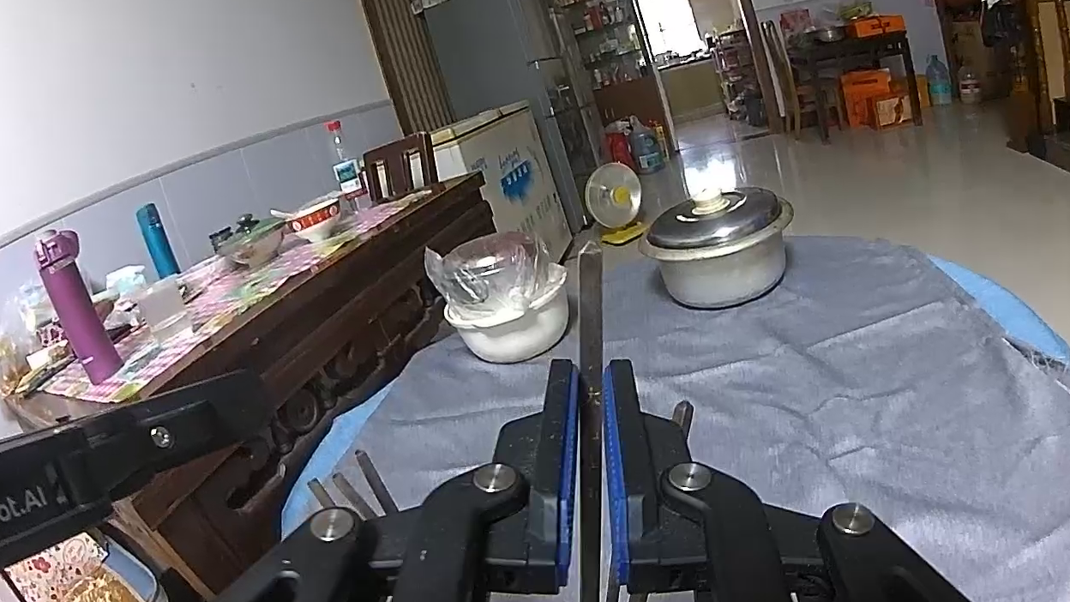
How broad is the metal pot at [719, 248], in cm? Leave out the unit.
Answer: 17.1
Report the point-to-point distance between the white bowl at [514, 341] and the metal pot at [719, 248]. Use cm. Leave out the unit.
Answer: 29.4
